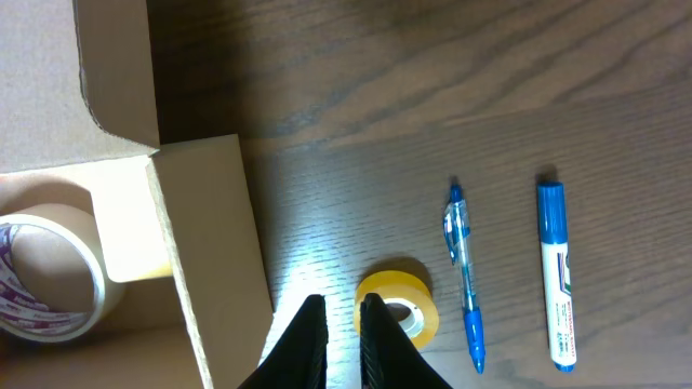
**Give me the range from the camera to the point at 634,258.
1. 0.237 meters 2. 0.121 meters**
1.

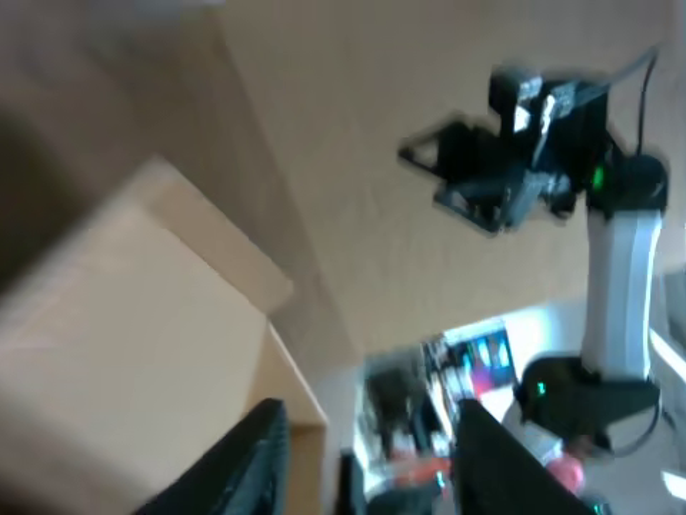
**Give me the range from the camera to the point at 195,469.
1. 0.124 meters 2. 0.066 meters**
2.

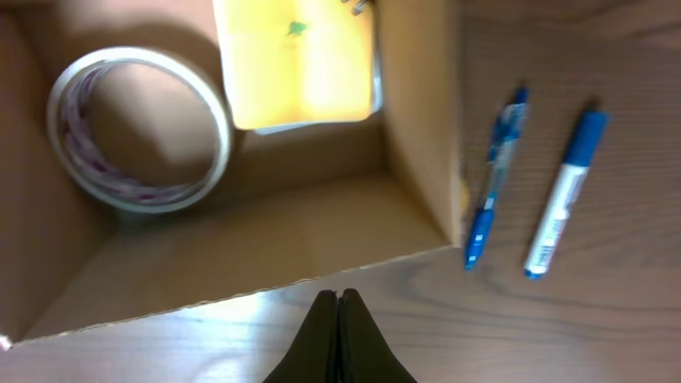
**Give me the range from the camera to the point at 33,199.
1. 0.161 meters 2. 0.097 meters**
1.

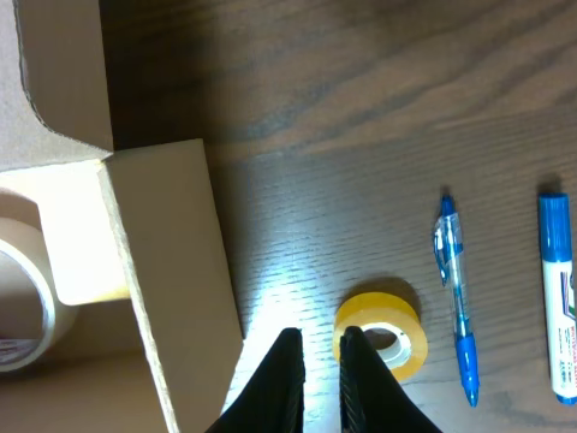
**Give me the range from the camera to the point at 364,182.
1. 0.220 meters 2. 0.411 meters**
1.

